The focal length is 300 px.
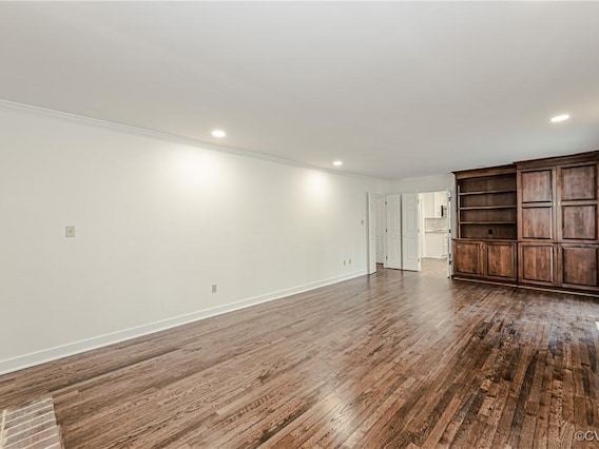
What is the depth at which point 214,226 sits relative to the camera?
4.54 metres

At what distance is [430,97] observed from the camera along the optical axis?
9.28ft

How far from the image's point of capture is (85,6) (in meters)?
1.66

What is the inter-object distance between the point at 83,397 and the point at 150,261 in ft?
5.52

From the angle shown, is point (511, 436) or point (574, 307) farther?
point (574, 307)

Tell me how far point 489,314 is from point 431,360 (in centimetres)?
202

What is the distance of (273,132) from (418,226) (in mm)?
5467

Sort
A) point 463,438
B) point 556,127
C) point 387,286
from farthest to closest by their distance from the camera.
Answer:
point 387,286 → point 556,127 → point 463,438

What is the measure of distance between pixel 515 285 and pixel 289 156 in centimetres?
525

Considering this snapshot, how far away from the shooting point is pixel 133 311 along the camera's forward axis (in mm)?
3712

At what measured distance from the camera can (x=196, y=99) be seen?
2.87 metres

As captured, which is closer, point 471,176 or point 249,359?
point 249,359

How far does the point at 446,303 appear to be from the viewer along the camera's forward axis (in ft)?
16.3

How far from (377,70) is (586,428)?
2843 mm

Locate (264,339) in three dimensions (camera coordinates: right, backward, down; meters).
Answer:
(-0.41, -3.55, 1.36)

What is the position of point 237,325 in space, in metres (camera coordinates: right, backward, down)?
(-0.82, -4.07, 1.35)

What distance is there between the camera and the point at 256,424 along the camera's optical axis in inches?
81.2

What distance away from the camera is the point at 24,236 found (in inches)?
119

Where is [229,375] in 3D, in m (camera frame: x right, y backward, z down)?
(-0.63, -2.75, 1.37)

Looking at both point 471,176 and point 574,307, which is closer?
point 574,307

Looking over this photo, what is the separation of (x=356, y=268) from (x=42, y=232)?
602 centimetres

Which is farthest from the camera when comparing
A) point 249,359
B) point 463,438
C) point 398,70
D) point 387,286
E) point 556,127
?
point 387,286

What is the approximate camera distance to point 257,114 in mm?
3249
